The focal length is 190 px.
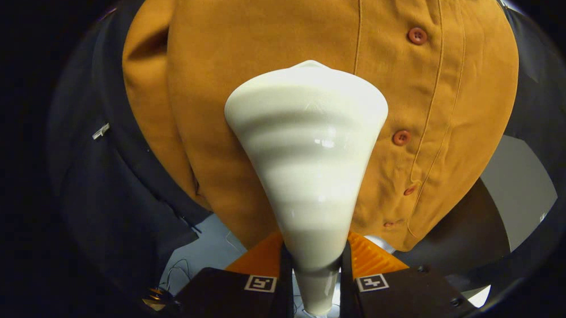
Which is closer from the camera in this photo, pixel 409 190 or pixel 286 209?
pixel 286 209

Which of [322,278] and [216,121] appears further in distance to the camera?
[216,121]

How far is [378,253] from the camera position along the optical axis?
0.087 m

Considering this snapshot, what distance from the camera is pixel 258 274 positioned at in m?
0.077

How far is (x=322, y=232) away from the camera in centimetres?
9.4

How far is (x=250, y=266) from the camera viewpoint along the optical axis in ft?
0.280

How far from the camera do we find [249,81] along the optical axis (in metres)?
0.102

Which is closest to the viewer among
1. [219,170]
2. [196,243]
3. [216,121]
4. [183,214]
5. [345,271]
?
[345,271]

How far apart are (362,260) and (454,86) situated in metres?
0.159

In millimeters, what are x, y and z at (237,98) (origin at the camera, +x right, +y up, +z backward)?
(-29, 41, -103)

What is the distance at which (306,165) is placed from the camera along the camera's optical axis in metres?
0.094

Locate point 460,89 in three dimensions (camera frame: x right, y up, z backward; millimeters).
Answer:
(138, 65, -85)

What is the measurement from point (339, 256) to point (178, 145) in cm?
16.9

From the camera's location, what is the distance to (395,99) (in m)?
0.102

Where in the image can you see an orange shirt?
(268, 16)

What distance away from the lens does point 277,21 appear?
0.252ft

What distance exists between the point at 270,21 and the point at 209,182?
0.151 meters

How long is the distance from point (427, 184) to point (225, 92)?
8.18 inches
